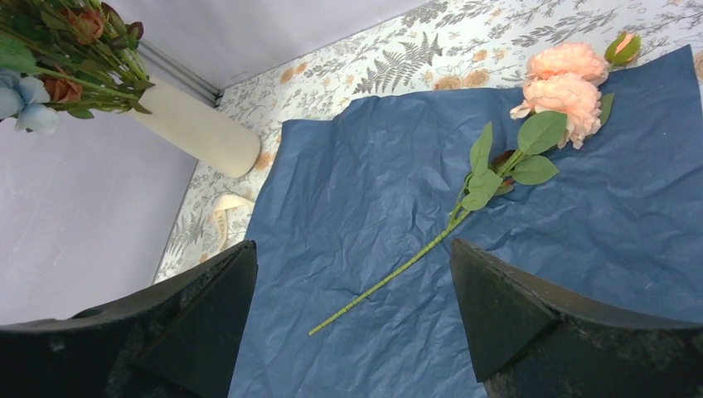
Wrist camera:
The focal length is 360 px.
Prompt: Suppose a light puff of air blows the pale blue bloom slightly toward the camera's left. Do the pale blue bloom and the vase end up closer together or further apart?
(A) closer together
(B) further apart
Response: (B)

Prompt: Knock the vase into the pale blue bloom: which way does the pale blue bloom go on camera, left or right?
(A) left
(B) right
Response: (A)

Prompt: If a photographer sorted just the pale blue bloom and the vase into near and far layers, would the vase go in the background or the foreground?
(A) the foreground
(B) the background
Response: (B)

Prompt: If the vase gets picked up only if it is not farther from the camera than the pale blue bloom, does the vase get picked up?
(A) yes
(B) no
Response: (B)

